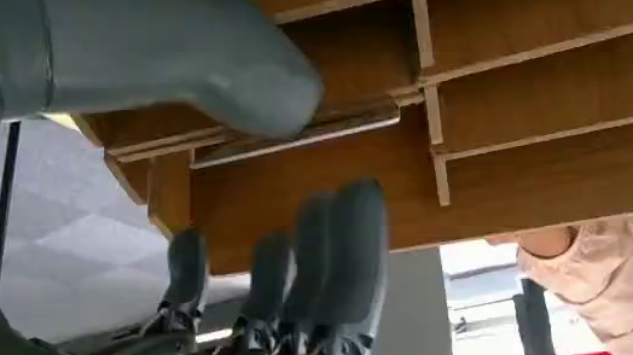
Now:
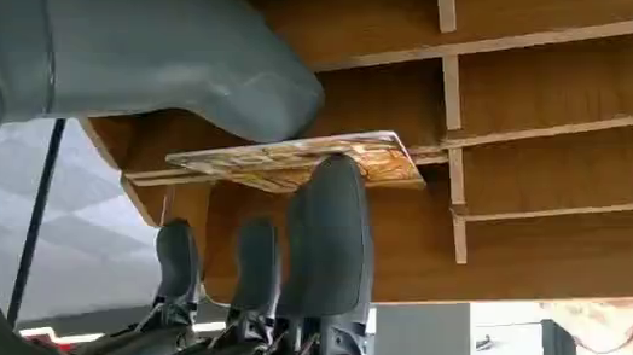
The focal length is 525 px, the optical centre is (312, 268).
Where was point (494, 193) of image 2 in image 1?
[470, 128]
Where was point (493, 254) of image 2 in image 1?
[475, 192]
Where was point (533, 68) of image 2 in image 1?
[494, 1]
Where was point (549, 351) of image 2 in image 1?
[523, 326]
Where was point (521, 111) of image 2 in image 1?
[488, 41]
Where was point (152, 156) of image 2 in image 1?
[136, 131]
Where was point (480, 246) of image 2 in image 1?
[462, 186]
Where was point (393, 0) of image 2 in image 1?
out of view
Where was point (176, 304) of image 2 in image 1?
moved
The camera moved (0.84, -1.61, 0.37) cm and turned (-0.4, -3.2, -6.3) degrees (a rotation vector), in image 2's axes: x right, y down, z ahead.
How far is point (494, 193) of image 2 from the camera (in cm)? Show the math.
Same point in image 1: (470, 128)
Lens distortion: small
Without the rotation = (470, 128) rotated by (0.4, 3.2, 6.3) degrees = (518, 142)
Parallax in y = 142 - 193 = -51 px
Pixels from centre = 142 - 268 = -126 px
Depth = (focal length · move down - pixels from centre · move ahead) / parallax = (525 · (-1.61) - (-126) · 0.37) / (-51) = (-845.25 - (-46.62)) / (-51) = -798.63 / (-51) = 15.7 cm
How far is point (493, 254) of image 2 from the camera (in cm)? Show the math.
Same point in image 1: (475, 192)
Lens distortion: small
Without the rotation = (475, 192) rotated by (0.4, 3.2, 6.3) degrees = (516, 207)
Parallax in y = 207 - 254 = -47 px
Pixels from centre = 207 - 268 = -61 px
Depth = (focal length · move down - pixels from centre · move ahead) / parallax = (525 · (-1.61) - (-61) · 0.37) / (-47) = (-845.25 - (-22.57)) / (-47) = -822.68 / (-47) = 17.5 cm
